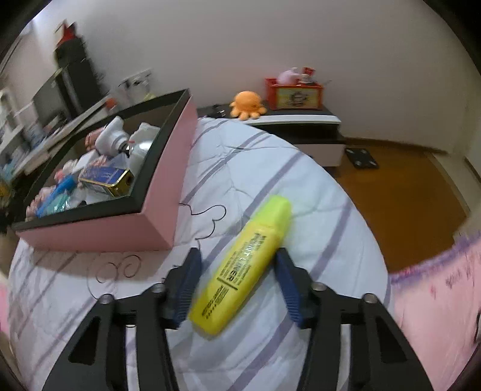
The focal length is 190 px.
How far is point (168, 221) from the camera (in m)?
0.133
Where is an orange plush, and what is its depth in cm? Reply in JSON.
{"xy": [246, 105], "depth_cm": 87.8}
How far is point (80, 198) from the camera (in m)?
0.136
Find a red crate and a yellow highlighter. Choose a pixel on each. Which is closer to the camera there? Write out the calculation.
Red crate: at (283, 96), depth ≈ 90.9 cm
Yellow highlighter: at (248, 258), depth ≈ 10.4 cm
Compare the depths: 10.4 < 90.9
Closer: yellow highlighter
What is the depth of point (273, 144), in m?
0.200
